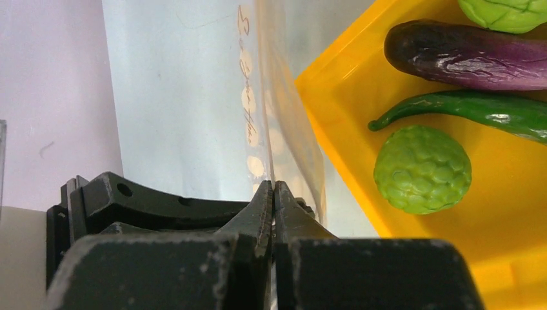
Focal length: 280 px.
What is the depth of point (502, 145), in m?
0.226
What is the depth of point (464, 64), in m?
0.199
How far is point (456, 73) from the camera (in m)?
0.206
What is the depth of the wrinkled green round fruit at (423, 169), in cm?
22.3
